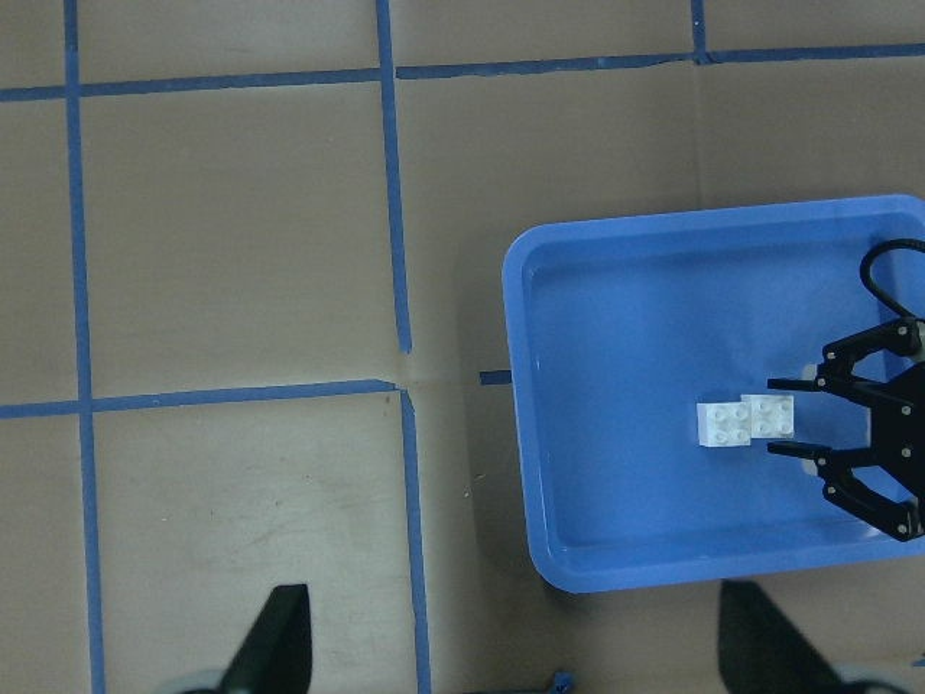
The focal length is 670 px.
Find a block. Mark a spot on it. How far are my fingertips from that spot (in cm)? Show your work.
Where the fingertips would meet: at (518, 590), depth ≈ 16.0 cm
Block: at (724, 422), depth ≈ 49.3 cm
Ahead = object depth - fingertip depth = 49.3 - 16.0 = 33.3 cm
Right of the fingertips ≈ 17.8 cm
Down from the fingertips ≈ -0.4 cm
Straight-line distance = √(ahead² + right² + down²) = √(33.3² + 17.8² + (-0.4)²) = 37.8 cm
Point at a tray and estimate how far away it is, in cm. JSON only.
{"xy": [643, 318], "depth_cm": 51.4}
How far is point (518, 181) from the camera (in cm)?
51.7
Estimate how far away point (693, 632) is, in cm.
50.7
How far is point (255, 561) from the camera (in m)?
0.50
